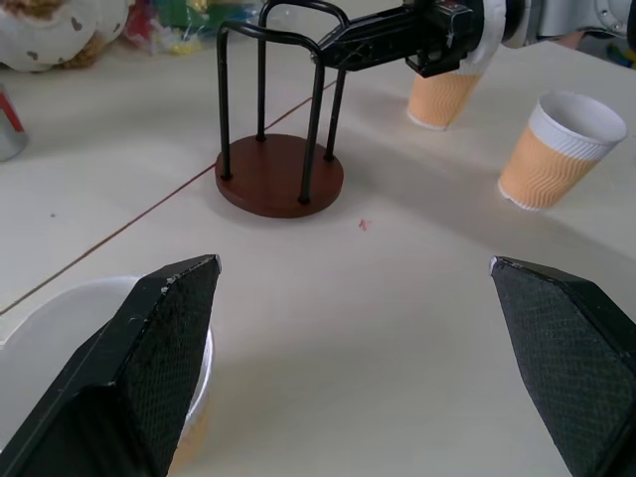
Operator: How far away from the viewer does the point at <630, 263> sit?
a) 6.5 inches b) 12.5 inches c) 3.3 inches d) 24.3 inches
Robot: b
Operator: How far away from the viewer does the holder @ <279, 175> sit?
a) 6.1 inches b) 12.2 inches c) 24.2 inches
Robot: b
Operator: How far away from the viewer does the point at <449, 85> sit?
a) 9.6 inches b) 14.4 inches
Robot: b
Operator: How far away from the viewer does the point at <178, 35> sit?
a) 25.1 inches b) 16.1 inches
Robot: b
Operator: How far away from the viewer does the point at <171, 45> sit?
a) 28.5 inches b) 16.0 inches
Robot: b
Operator: How far away from the viewer does the point at <192, 322> sit?
a) 6.3 inches b) 3.2 inches
Robot: b
Operator: Compared with the point at <359, 66>, is the point at <397, 138> closer to the camera?
a) Yes b) No
Robot: b
Operator: Straight-line distance, the holder @ <279, 175> to the point at <630, 263>?
a) 11.6 inches b) 6.8 inches
Robot: a
